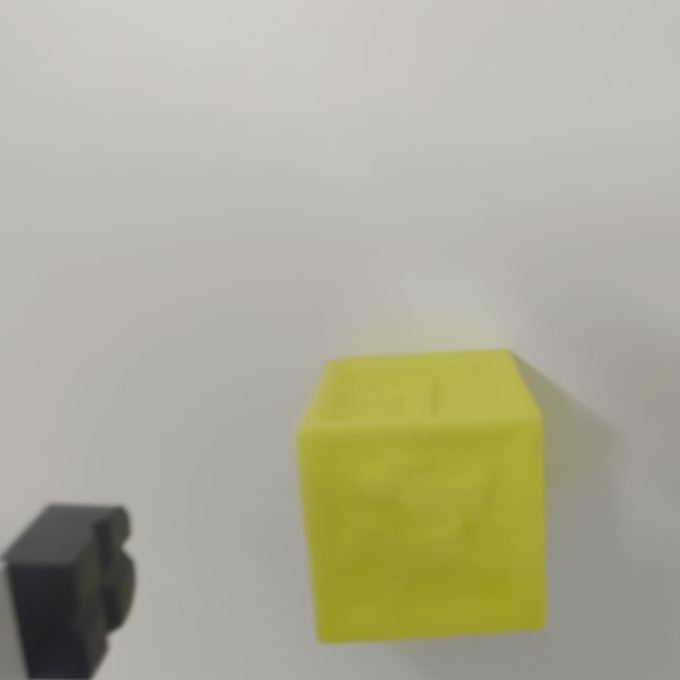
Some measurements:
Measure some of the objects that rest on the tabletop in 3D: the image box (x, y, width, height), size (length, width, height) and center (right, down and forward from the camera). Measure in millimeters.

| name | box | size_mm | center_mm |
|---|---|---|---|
| yellow cube | [298, 350, 247, 292] | [51, 50, 54] | [21, 34, 178] |

